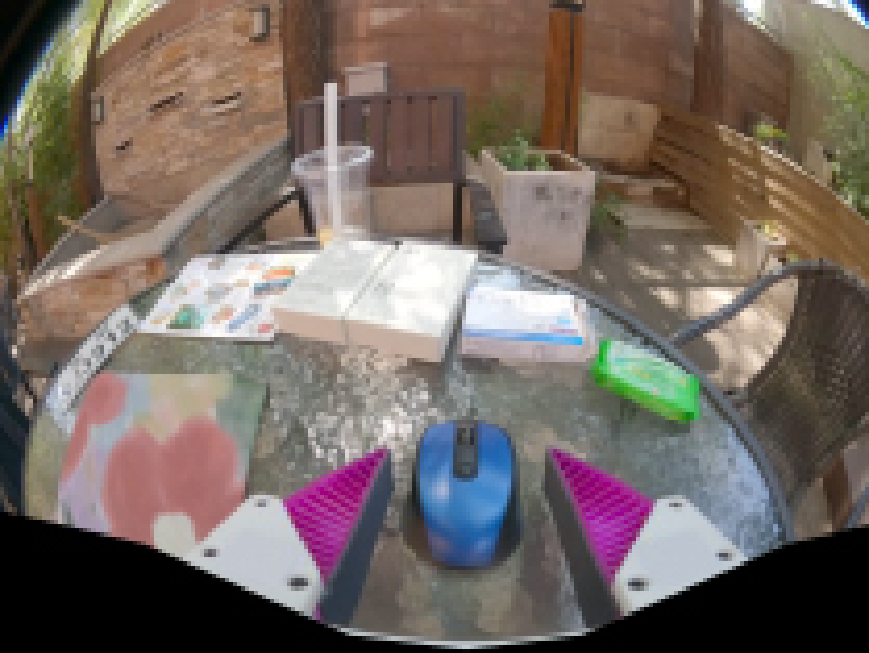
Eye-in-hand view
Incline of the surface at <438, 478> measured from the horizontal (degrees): 14
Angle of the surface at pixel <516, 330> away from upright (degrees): 89
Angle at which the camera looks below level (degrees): 42
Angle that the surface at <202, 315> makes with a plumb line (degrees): 89
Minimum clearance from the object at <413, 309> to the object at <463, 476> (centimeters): 7.2
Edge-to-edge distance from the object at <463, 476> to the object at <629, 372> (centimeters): 9.2
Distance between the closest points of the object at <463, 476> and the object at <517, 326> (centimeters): 7.7
